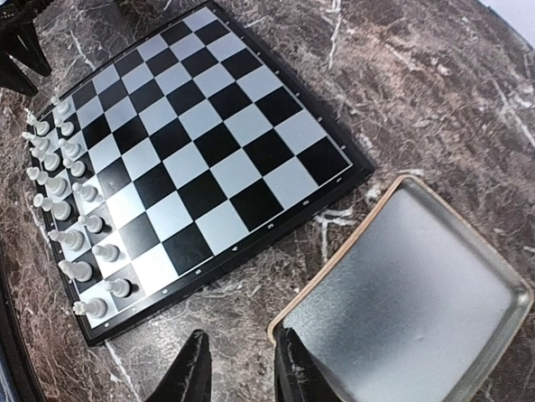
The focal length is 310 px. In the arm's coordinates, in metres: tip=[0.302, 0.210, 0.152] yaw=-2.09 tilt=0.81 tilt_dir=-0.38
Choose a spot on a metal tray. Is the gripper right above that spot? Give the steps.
Metal tray: pixel (415, 309)
Spot straight below the gripper: (270, 316)
Offset right in the image ≈ 0.115 m
Offset up in the image ≈ -0.003 m
Image right, in the arm's axes = (cos(yaw), sin(yaw)) = (cos(-2.09), sin(-2.09)) = (-0.496, -0.868)
Image up, in the arm's axes = (-sin(yaw), cos(yaw)) = (0.868, -0.496)
Move = offset right × image right + offset up × image up = 0.115 × (-0.496, -0.868) + (-0.003) × (0.868, -0.496) = (-0.060, -0.098) m
Target = tip + move = (0.302, 0.210) + (-0.060, -0.098) = (0.242, 0.112) m
Length of the move = √((-0.060)² + (-0.098)²) = 0.115 m
Lined up (within 0.02 m)? 0.115 ≥ 0.02, so no
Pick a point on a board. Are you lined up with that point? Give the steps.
Board: pixel (210, 154)
Spot straight below the gripper: (270, 316)
Offset right in the image ≈ -0.045 m
Offset up in the image ≈ 0.131 m
Image right, in the arm's axes = (cos(yaw), sin(yaw)) = (cos(-2.09), sin(-2.09)) = (-0.496, -0.868)
Image up, in the arm's axes = (-sin(yaw), cos(yaw)) = (0.868, -0.496)
Move = offset right × image right + offset up × image up = -0.045 × (-0.496, -0.868) + 0.131 × (0.868, -0.496) = (0.136, -0.026) m
Target = tip + move = (0.302, 0.210) + (0.136, -0.026) = (0.438, 0.184) m
Length of the move = √(0.136² + (-0.026)²) = 0.138 m
Lined up (within 0.02 m)? 0.138 ≥ 0.02, so no
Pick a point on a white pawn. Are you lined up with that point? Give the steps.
White pawn: pixel (120, 288)
Spot straight below the gripper: (270, 316)
Offset right in the image ≈ -0.117 m
Offset up in the image ≈ 0.019 m
Image right, in the arm's axes = (cos(yaw), sin(yaw)) = (cos(-2.09), sin(-2.09)) = (-0.496, -0.868)
Image up, in the arm's axes = (-sin(yaw), cos(yaw)) = (0.868, -0.496)
Move = offset right × image right + offset up × image up = -0.117 × (-0.496, -0.868) + 0.019 × (0.868, -0.496) = (0.075, 0.092) m
Target = tip + move = (0.302, 0.210) + (0.075, 0.092) = (0.377, 0.302) m
Length of the move = √(0.075² + 0.092²) = 0.119 m
Lined up (within 0.02 m)? 0.119 ≥ 0.02, so no
